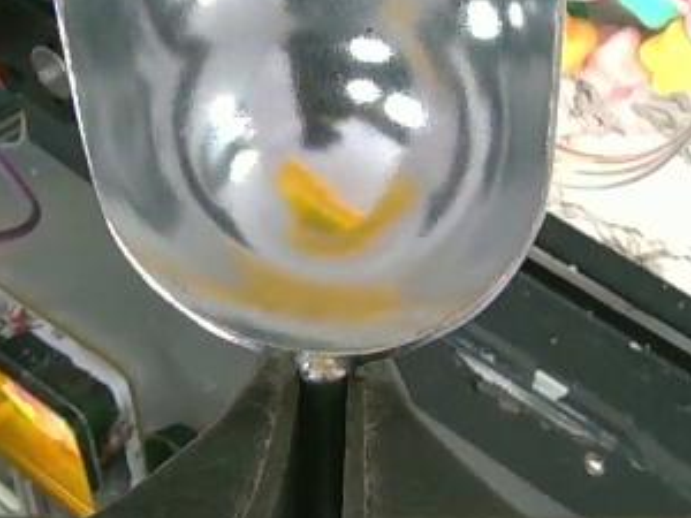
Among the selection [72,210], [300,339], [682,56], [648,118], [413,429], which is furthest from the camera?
[72,210]

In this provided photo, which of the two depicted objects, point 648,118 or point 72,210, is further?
point 72,210

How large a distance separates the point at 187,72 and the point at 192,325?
46.6 centimetres

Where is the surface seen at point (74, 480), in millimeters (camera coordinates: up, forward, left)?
(-186, 771, 228)

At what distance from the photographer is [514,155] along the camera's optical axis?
4.67 inches

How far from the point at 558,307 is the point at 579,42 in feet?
0.443

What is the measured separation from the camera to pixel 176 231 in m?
0.121

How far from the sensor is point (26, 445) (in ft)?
2.642

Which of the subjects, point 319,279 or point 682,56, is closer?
point 319,279

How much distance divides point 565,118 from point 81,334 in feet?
1.570

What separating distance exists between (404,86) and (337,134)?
1.1 centimetres

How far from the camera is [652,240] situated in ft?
1.049

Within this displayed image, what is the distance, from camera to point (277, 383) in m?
0.119

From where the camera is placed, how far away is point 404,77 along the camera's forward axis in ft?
0.376

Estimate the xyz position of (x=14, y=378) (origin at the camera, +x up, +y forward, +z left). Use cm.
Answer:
(-8.8, 67.0, 24.2)

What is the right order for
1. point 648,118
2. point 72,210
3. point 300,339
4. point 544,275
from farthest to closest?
point 72,210 > point 544,275 > point 648,118 > point 300,339

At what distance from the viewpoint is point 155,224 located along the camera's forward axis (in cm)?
12.1

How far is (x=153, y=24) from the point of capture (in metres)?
0.114

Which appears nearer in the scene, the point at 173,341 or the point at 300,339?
the point at 300,339

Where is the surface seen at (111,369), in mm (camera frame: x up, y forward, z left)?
(-83, 684, 175)

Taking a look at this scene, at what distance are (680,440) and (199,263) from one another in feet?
0.999

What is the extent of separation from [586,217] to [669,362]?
71mm

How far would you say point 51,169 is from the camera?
22.10 inches
